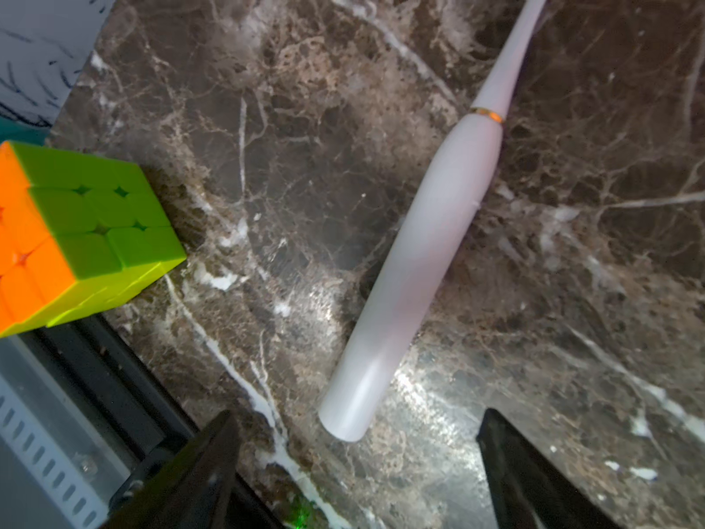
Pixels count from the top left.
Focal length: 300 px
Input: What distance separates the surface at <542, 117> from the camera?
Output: about 115 mm
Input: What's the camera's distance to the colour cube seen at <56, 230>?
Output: about 110 mm
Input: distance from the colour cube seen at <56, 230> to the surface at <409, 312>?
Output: about 135 mm
